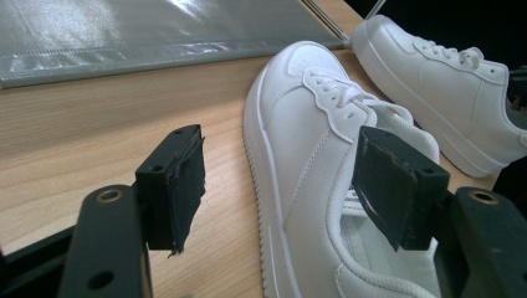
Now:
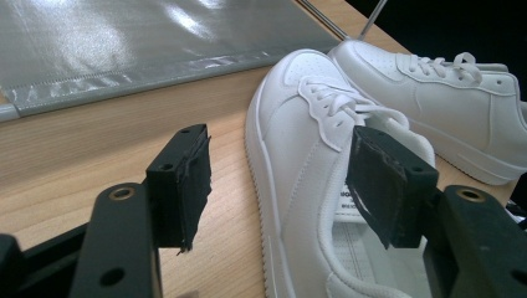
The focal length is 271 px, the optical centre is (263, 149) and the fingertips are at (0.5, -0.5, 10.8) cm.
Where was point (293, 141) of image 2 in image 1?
[298, 131]
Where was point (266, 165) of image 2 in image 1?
[267, 155]
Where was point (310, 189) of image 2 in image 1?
[318, 179]
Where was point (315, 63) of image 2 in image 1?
[317, 56]
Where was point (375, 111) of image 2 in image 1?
[380, 106]
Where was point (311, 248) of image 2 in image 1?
[319, 239]
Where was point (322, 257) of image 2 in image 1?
[331, 248]
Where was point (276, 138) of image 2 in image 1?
[279, 128]
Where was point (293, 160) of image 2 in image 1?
[299, 151]
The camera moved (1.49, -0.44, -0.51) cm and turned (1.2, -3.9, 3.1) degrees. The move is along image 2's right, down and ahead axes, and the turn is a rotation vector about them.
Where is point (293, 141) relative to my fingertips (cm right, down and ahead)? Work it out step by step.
Same point in image 1: (298, 131)
Lens distortion: small
Without the rotation = (298, 131) rotated by (-1.2, 3.9, -3.1) degrees = (316, 134)
Parallax in x = 316 - 293 = 23 px
Pixels from centre = 316 - 263 = 53 px
Depth = (focal length * move right - pixels from centre * move ahead) / parallax = (271 * 1.49 - 53 * (-0.51)) / 23 = (403.79 - (-27.03)) / 23 = 430.82 / 23 = 18.7 cm
Right of the camera = (x - centre x) * depth / focal length = (293 - 263) * 18.7 / 271 = 2.1 cm
Down from the camera = (y - centre y) * depth / focal length = (141 - 149) * 18.7 / 271 = -0.6 cm
Offset = (right, down, depth) - fingertips = (2.1, -0.6, 18.7) - (0.5, -0.5, 10.8) = (1.6, -0.1, 7.9) cm
If I closed now, would that point be between the fingertips? no
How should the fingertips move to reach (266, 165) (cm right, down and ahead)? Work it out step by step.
Same point in image 1: (267, 155)
Lens distortion: small
Without the rotation = (267, 155) rotated by (-1.2, 3.9, -3.1) degrees = (286, 160)
Parallax in x = 286 - 266 = 20 px
Pixels from centre = 286 - 263 = 23 px
Depth = (focal length * move right - pixels from centre * move ahead) / parallax = (271 * 1.49 - 23 * (-0.51)) / 20 = (403.79 - (-11.73)) / 20 = 415.52 / 20 = 20.8 cm
Right of the camera = (x - centre x) * depth / focal length = (266 - 263) * 20.8 / 271 = 0.2 cm
Down from the camera = (y - centre y) * depth / focal length = (165 - 149) * 20.8 / 271 = 1.2 cm
Offset = (right, down, depth) - fingertips = (0.2, 1.2, 20.8) - (0.5, -0.5, 10.8) = (-0.3, 1.7, 10.0) cm
If I closed now, would that point be between the fingertips? no
